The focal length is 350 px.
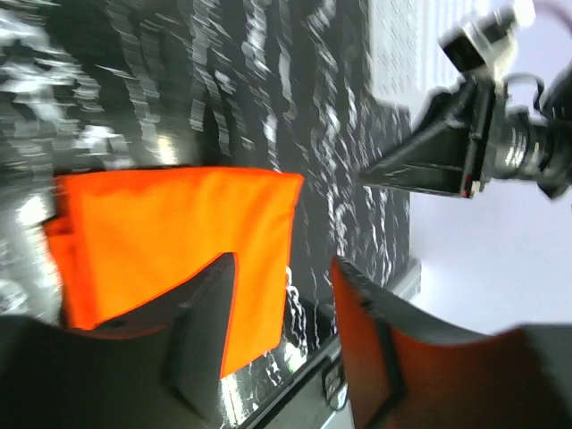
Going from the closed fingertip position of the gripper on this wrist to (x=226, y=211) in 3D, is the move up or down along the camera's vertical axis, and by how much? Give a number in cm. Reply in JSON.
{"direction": "up", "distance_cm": 2.5}

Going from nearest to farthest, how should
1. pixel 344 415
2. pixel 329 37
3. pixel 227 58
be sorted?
pixel 227 58 → pixel 329 37 → pixel 344 415

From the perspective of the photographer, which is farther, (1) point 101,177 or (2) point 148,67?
(2) point 148,67

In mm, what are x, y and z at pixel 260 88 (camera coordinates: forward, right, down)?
(384, -30, -142)

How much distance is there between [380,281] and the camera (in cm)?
69.7

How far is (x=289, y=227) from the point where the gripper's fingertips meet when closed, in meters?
0.228

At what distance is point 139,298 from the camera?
0.274 m

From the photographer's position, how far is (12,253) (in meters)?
0.241

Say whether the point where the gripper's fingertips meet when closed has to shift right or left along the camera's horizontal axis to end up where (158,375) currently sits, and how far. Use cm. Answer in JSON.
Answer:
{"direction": "left", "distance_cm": 2.2}

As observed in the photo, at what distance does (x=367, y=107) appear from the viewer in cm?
55.4

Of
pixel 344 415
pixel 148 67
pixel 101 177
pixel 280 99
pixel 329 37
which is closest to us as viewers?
pixel 101 177

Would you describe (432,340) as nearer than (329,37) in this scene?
Yes

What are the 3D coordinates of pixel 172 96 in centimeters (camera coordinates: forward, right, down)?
(30.9, -10.3, -10.8)

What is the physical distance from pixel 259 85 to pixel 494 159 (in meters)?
0.244

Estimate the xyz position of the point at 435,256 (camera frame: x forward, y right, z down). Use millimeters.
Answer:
(827, 354, 91)

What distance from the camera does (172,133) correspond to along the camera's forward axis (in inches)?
12.40

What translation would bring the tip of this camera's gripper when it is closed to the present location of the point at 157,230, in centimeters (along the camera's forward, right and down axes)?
(13.2, -10.3, -0.9)

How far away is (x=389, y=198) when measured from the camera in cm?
66.5

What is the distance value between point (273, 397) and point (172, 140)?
38.4cm

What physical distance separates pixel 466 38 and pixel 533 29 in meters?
0.401

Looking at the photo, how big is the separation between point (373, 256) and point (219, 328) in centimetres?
57.1

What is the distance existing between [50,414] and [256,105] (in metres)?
0.373

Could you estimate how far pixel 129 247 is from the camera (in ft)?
0.873

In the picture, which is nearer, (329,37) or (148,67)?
(148,67)

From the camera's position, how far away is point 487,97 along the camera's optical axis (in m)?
0.282

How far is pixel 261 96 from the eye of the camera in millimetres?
386

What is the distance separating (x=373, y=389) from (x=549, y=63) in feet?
2.314
